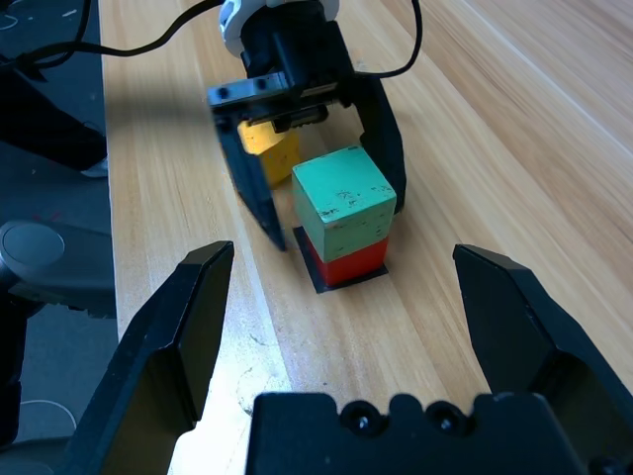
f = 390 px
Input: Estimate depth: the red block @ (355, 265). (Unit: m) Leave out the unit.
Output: 0.241
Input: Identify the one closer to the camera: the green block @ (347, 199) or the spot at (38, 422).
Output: green block @ (347, 199)
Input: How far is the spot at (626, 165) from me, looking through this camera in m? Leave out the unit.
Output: 0.286
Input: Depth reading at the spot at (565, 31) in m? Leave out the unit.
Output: 0.394
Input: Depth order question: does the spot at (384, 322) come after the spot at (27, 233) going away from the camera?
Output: No
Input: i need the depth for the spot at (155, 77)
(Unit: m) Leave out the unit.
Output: 0.382
